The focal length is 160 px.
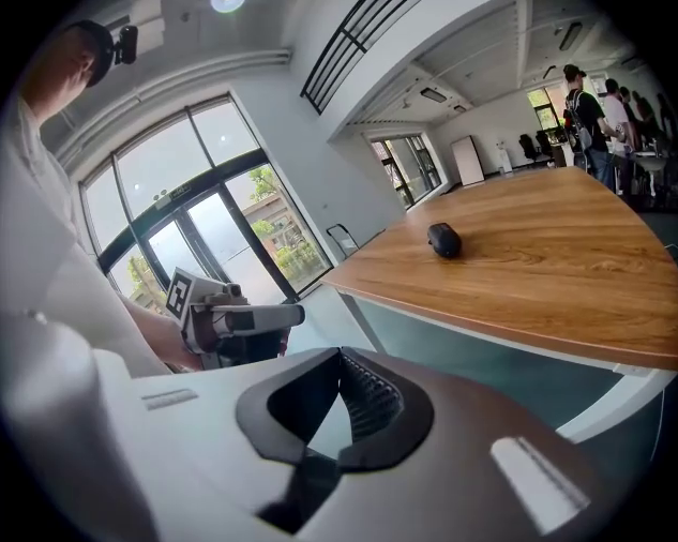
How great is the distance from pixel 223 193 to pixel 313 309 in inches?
91.35

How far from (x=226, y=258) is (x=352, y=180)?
263.0 cm

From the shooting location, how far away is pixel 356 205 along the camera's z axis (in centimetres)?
290.9

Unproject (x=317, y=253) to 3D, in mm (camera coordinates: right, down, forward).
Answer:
(-402, -332, 3007)

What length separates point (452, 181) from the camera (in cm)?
457.9

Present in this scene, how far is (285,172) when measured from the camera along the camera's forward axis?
2.331 m

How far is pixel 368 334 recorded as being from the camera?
75.6 centimetres

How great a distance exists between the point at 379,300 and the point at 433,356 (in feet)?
2.683

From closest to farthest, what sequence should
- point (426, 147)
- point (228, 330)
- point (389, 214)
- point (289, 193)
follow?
point (228, 330) < point (289, 193) < point (389, 214) < point (426, 147)

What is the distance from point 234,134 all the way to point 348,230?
2760 millimetres

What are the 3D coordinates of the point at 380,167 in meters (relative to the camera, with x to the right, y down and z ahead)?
(0.900, -2.241, 3.095)

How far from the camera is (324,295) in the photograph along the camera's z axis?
2535mm

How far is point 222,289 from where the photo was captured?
0.694 feet

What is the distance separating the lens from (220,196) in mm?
2114

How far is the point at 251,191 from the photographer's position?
2.384m

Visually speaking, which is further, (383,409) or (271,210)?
(271,210)

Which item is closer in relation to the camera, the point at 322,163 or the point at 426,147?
the point at 322,163

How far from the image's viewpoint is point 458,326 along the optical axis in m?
0.190

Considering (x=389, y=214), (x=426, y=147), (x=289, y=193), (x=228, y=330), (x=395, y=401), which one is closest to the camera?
(x=395, y=401)

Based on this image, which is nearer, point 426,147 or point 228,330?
point 228,330

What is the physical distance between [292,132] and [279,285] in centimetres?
271.5

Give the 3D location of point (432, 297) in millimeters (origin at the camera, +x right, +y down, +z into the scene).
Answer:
(157, 45, 249)

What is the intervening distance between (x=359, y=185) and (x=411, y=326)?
2732 mm
